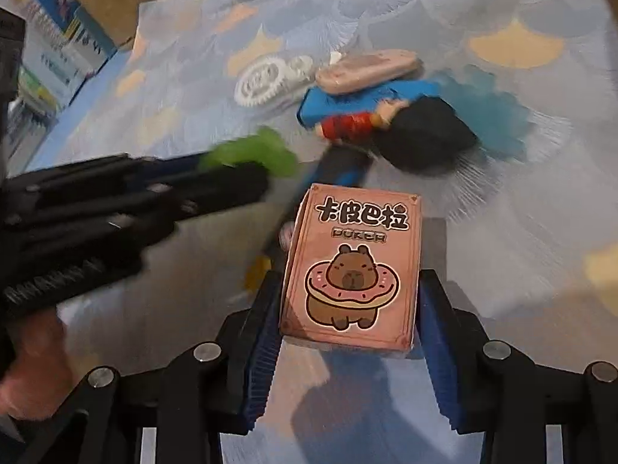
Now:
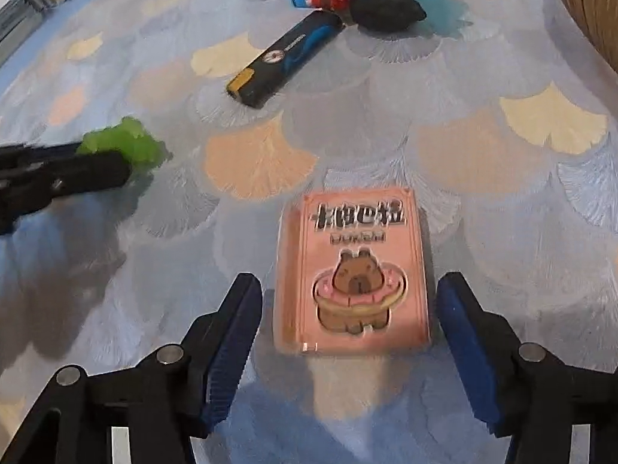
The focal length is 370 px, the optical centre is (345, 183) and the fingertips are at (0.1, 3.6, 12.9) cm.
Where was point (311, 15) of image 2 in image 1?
[329, 155]
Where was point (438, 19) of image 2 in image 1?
[493, 138]
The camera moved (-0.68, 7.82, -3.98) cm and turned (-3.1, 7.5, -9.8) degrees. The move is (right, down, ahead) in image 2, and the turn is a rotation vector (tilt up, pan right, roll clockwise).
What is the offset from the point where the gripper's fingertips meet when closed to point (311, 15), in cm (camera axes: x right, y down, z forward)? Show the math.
Same point in image 1: (329, 155)
Lens distortion: too large to triangulate
Depth by eye: about 21.1 cm
Right of the camera: about -2.1 cm
Down from the camera: about -10.3 cm
From the fingertips = (right, down, depth) - fingertips = (-2.1, -10.3, 21.1) - (0.1, 3.6, 12.9) = (-2.2, -13.9, 8.2) cm
Is that point where the fingertips would close? no
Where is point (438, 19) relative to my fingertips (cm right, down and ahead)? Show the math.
Same point in image 1: (493, 138)
Lens distortion: too large to triangulate
Depth by eye: about 19.7 cm
Right of the camera: about 5.5 cm
Down from the camera: about -9.6 cm
From the fingertips = (right, down, depth) - fingertips = (5.5, -9.6, 19.7) - (0.1, 3.6, 12.9) = (5.4, -13.2, 6.8) cm
Is that point where the fingertips would close? no
